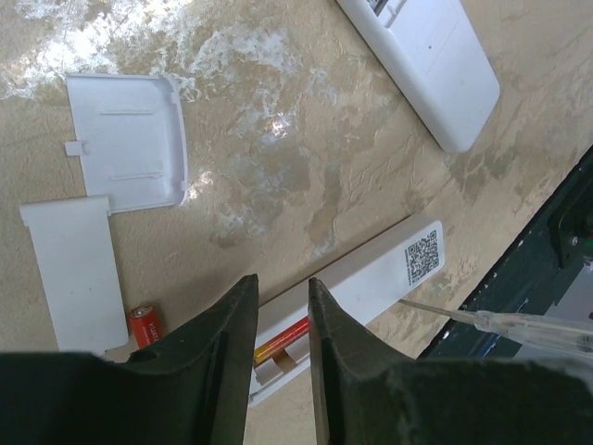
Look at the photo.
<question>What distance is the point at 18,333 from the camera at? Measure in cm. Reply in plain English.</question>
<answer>I'd say 12.8 centimetres.</answer>
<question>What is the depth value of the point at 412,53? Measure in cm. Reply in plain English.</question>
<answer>Roughly 18.0 centimetres from the viewpoint.</answer>
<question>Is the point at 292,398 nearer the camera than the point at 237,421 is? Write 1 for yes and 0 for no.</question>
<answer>0</answer>
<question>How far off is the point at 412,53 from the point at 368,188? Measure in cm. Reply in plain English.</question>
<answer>Roughly 7.3 centimetres in a straight line.</answer>
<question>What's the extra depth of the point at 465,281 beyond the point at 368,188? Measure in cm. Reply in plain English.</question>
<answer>Estimated 8.3 centimetres.</answer>
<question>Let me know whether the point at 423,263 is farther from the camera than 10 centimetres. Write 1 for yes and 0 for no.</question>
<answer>1</answer>
